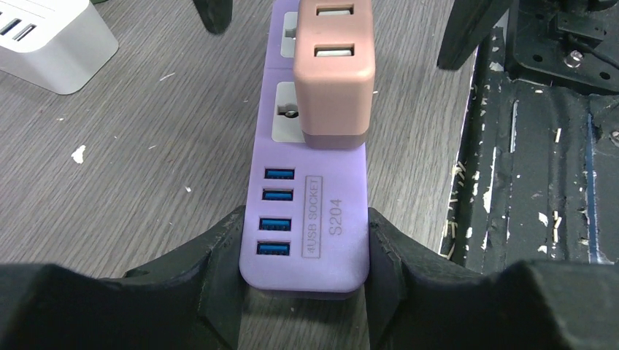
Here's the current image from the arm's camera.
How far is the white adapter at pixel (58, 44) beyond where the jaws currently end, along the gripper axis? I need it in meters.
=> 0.073
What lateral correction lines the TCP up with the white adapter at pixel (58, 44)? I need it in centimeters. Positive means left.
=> +12.6
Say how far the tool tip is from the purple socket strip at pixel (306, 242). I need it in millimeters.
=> 32
